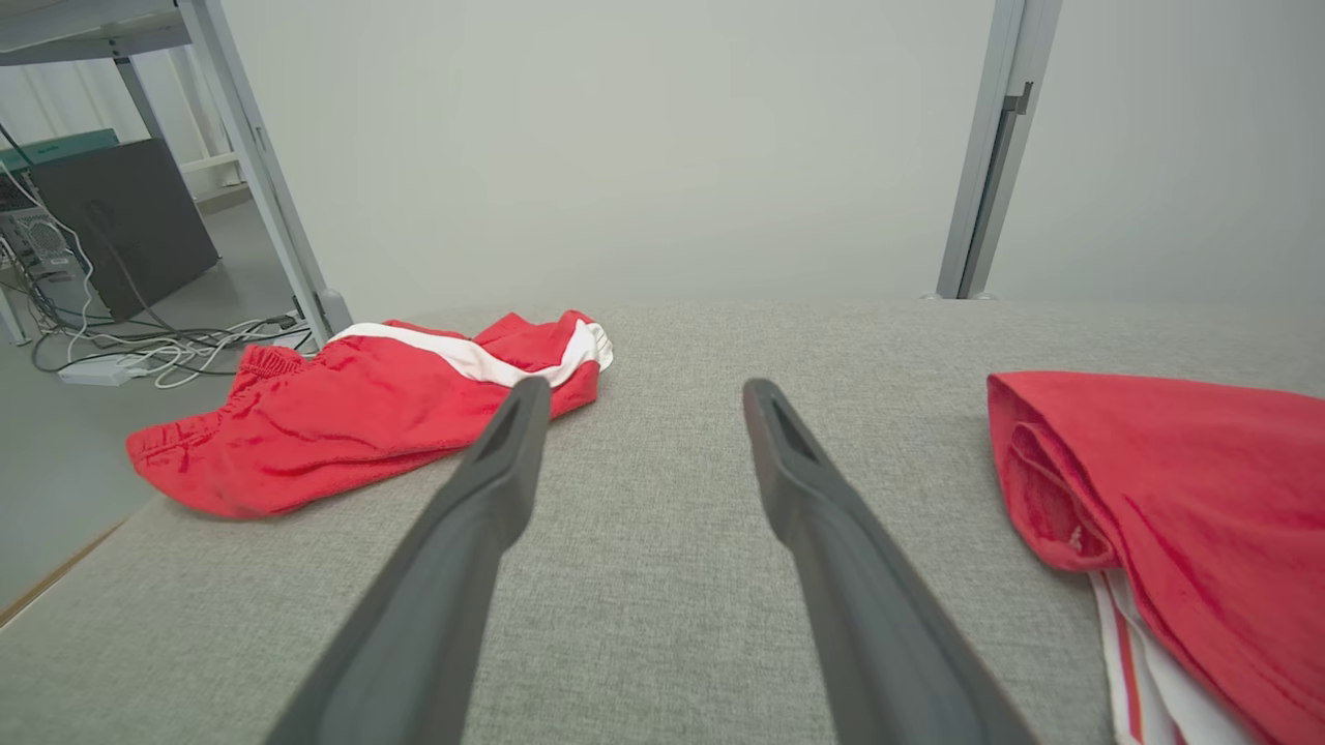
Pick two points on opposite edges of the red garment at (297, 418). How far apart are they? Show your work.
Actual size ≈ 26.6 cm
Edges: (139, 472), (590, 319)
Size in the image = sqrt((590 - 139)^2 + (472 - 319)^2) = 476 px
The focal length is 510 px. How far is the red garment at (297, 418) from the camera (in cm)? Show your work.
Depth = focal length * actual size / size in the image = 510 * 26.6 / 476 = 28.5 cm
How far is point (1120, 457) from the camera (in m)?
0.198
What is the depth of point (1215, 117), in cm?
53.2
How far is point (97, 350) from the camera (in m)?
1.267
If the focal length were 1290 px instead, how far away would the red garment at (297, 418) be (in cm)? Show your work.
Depth = focal length * actual size / size in the image = 1290 * 26.6 / 476 = 72.1 cm
